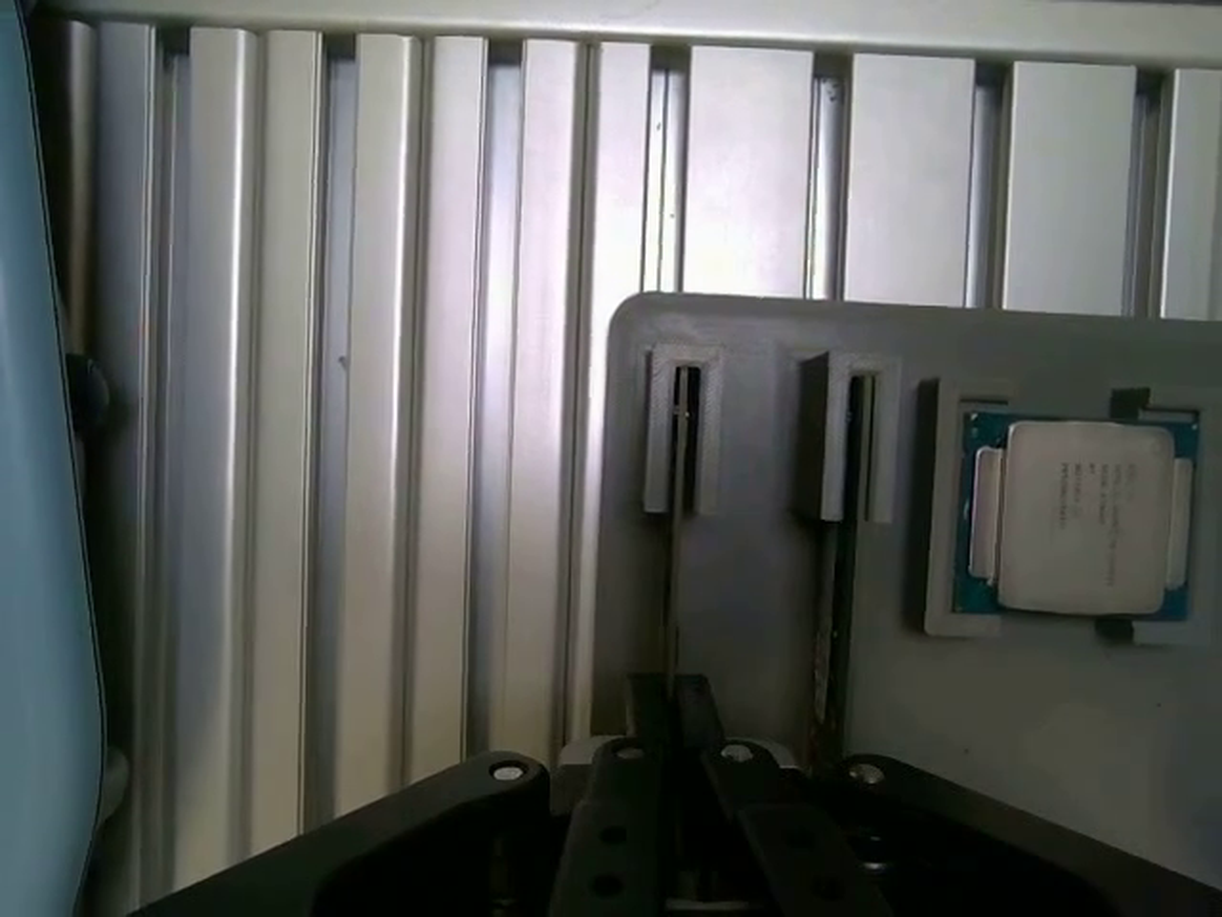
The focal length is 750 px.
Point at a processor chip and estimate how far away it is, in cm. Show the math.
Position in the image: (1074, 518)
Opposite edges: (1080, 613), (1093, 421)
Apparent size = √((1093 − 1080)² + (613 − 421)²) = 192 px
True size ≈ 4.2 cm
Depth = focal length × true size / apparent size = 750 × 4.2 / 192 = 16.4 cm
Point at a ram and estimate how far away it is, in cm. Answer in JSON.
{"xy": [673, 554], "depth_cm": 17.0}
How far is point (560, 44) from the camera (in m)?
0.181
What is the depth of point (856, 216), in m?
0.182
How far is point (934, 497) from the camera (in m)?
0.166
